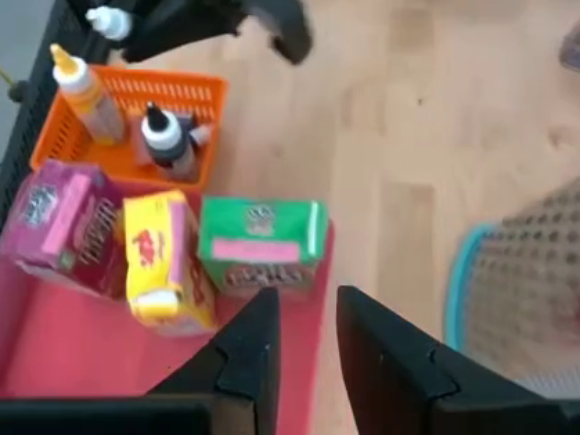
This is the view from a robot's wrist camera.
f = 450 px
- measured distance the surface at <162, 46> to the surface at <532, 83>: 365 millimeters.
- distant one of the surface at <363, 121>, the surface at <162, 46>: The surface at <363, 121>.
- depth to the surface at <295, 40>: 270 millimeters.
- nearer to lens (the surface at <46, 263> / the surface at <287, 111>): The surface at <46, 263>.
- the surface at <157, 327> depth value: 286 millimeters.
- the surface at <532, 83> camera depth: 460 millimeters.
